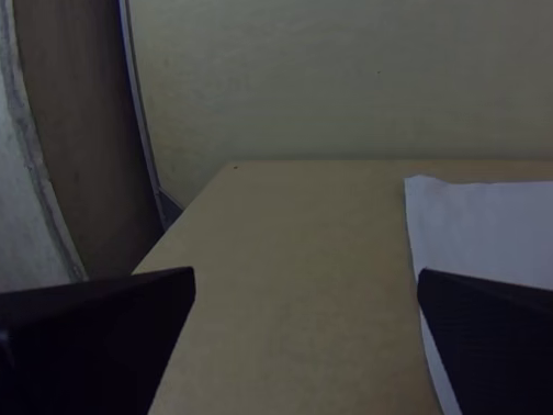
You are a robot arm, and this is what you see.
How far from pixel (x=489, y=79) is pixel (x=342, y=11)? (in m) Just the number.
0.242
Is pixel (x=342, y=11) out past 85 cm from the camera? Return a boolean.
false
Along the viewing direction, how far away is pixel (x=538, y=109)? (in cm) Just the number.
47.2
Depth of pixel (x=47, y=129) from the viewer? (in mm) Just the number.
482
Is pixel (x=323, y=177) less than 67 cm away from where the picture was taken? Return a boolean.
true
